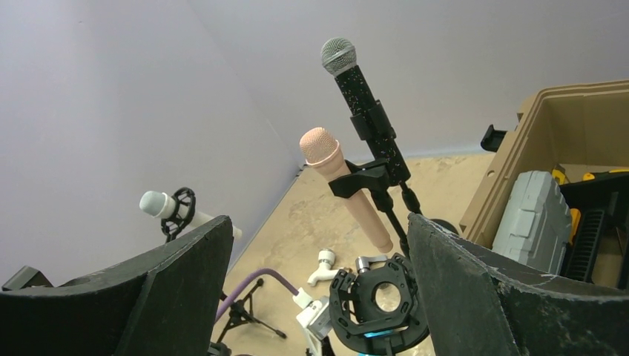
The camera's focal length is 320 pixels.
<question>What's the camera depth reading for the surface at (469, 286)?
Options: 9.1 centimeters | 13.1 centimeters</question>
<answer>9.1 centimeters</answer>
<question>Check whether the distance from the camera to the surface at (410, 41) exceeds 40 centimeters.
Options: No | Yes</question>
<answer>Yes</answer>
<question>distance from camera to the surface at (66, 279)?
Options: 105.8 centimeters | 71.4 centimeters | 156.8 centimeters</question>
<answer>71.4 centimeters</answer>
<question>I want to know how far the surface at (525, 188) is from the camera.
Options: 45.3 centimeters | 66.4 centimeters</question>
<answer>45.3 centimeters</answer>
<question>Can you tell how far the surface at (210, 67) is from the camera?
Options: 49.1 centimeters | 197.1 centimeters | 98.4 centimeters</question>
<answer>98.4 centimeters</answer>
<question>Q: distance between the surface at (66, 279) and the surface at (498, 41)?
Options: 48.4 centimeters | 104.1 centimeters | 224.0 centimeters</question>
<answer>104.1 centimeters</answer>
